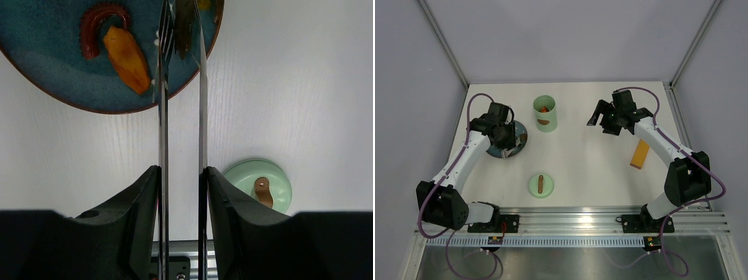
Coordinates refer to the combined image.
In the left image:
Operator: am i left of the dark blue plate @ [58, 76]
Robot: no
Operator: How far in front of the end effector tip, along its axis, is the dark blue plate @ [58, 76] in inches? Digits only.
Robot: 4.5
